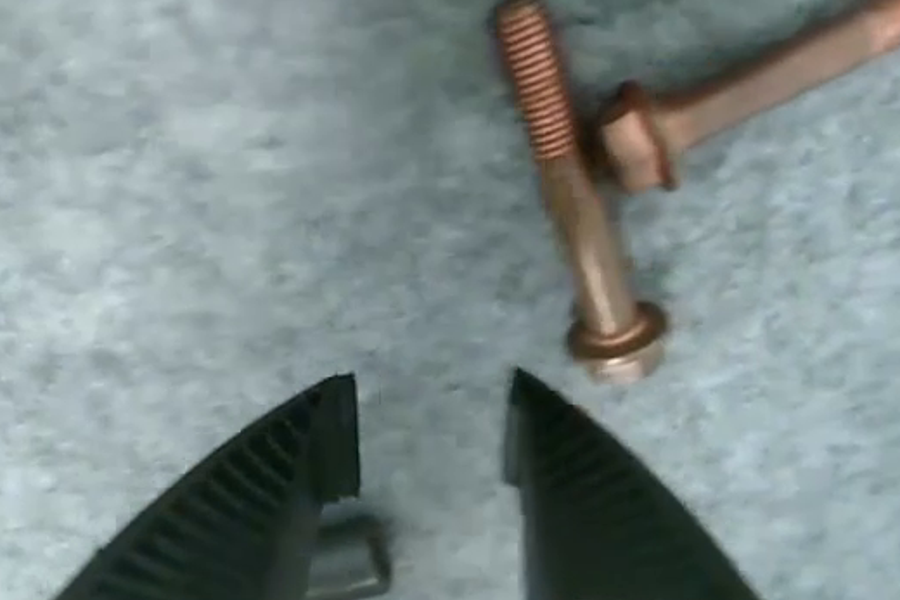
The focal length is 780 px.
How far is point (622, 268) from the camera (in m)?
0.148
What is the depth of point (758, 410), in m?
0.175
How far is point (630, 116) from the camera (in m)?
0.131
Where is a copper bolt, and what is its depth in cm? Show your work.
Pixel: (617, 336)
Opposite edges: (541, 2), (628, 381)
Size in pixels = sqrt((628 - 541)^2 + (381 - 2)^2) = 389 px
Actual size ≈ 7.2 cm
Depth = focal length * actual size / size in pixels = 780 * 7.2 / 389 = 14.4 cm
